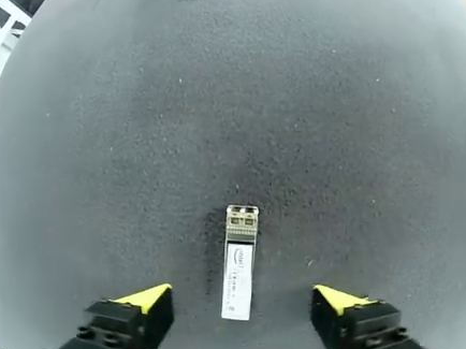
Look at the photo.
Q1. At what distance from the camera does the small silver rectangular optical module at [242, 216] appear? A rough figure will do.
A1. The depth is 10 cm.

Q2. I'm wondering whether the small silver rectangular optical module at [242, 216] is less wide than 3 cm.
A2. Yes.

